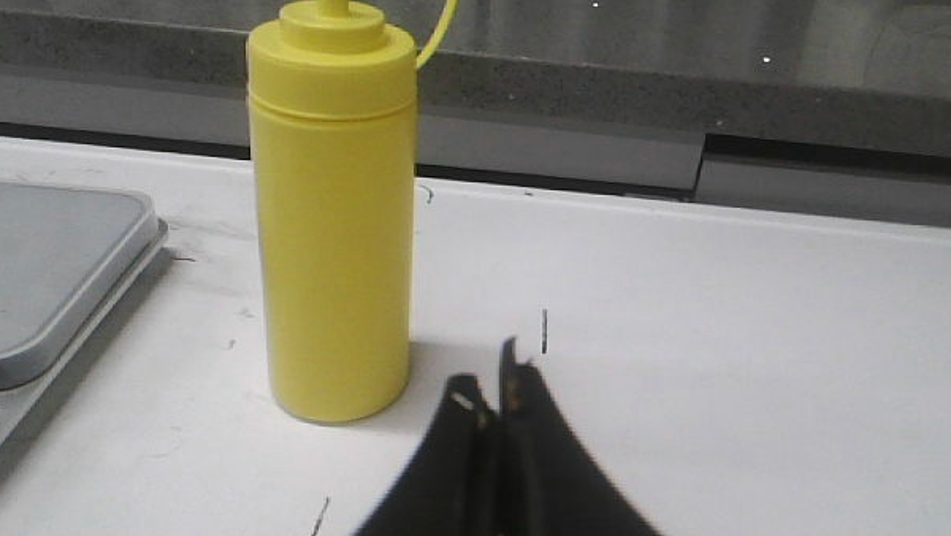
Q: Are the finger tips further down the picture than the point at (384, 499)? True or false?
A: False.
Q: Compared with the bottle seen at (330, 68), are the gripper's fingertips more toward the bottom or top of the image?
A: Bottom.
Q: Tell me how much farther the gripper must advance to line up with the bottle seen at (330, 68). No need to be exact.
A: 0.16 metres.
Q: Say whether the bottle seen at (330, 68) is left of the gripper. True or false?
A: True.
